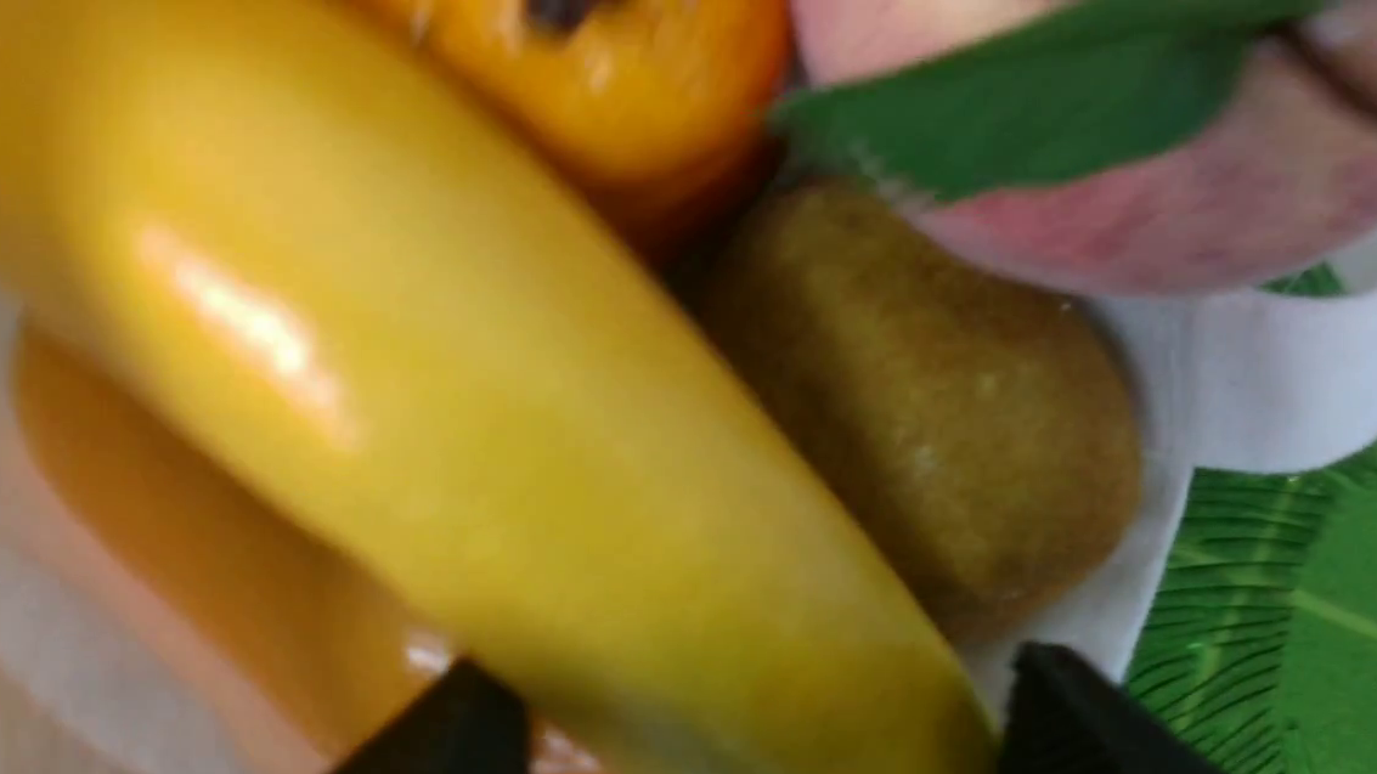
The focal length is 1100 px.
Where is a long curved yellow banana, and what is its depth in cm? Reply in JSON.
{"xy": [257, 210], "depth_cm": 8.5}
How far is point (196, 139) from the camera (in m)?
0.09
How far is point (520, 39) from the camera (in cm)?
10.8
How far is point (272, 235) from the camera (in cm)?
8.5
